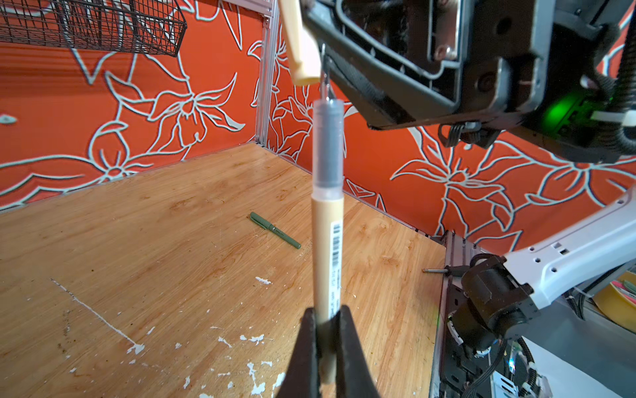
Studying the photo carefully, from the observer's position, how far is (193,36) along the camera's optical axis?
552mm

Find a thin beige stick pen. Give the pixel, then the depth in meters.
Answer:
(327, 241), 0.075 meters

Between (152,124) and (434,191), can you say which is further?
(434,191)

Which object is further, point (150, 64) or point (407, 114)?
point (150, 64)

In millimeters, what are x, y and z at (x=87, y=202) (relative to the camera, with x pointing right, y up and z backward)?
(-465, -20, -438)

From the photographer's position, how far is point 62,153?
439 millimetres

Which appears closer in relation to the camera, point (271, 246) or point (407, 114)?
point (407, 114)

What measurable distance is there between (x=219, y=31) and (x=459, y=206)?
0.80 metres

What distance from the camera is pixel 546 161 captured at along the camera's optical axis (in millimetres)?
504

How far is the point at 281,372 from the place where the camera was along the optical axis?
294 millimetres

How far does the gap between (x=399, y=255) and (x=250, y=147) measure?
0.58 meters

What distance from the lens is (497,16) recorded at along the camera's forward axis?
98 millimetres

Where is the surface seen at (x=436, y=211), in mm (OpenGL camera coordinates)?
(336, -55, -662)

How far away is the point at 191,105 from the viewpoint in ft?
2.03

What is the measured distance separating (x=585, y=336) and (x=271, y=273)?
2.142 ft

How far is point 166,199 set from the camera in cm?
49.3

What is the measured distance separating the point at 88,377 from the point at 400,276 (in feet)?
1.59

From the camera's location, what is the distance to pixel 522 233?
22.65 inches
